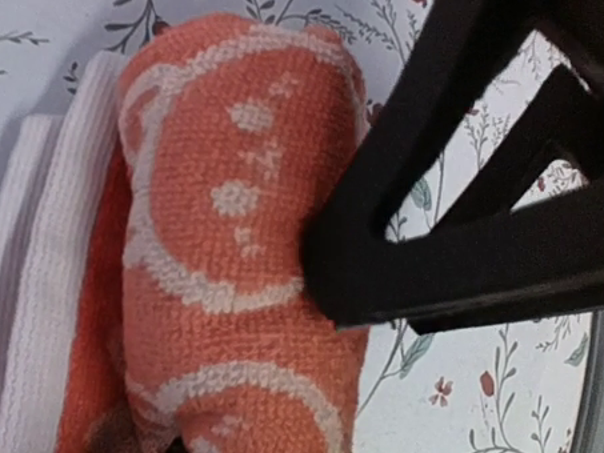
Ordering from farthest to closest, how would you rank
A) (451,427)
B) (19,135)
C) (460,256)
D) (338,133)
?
(451,427) > (19,135) > (338,133) > (460,256)

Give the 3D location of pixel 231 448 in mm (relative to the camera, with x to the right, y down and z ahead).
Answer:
(-10, 35, 65)

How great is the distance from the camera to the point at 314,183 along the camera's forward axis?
0.254 feet

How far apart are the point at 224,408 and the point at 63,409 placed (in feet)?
0.15

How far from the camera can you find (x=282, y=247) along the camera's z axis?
73 millimetres

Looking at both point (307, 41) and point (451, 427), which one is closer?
point (307, 41)

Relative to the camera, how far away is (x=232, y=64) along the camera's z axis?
0.08 m

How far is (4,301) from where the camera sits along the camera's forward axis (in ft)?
0.29

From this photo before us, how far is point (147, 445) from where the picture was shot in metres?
0.08

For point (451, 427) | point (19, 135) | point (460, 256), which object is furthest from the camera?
point (451, 427)

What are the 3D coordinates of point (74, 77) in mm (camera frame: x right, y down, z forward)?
(-63, -42, 112)

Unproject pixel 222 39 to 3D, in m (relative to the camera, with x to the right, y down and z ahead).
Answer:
(-0.014, -0.035, 0.078)

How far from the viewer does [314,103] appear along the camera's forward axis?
0.259ft

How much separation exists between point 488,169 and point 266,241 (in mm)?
69

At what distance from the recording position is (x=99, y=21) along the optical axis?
11.9 centimetres

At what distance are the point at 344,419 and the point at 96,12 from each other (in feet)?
0.42

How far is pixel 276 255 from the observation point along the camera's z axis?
7.2 cm

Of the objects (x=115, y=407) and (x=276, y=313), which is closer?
(x=276, y=313)

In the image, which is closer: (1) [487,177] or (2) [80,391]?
(2) [80,391]

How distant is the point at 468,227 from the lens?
5.8 cm

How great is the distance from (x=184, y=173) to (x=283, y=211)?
17 millimetres

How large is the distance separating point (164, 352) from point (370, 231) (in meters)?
0.04

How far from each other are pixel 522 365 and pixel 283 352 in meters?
0.14
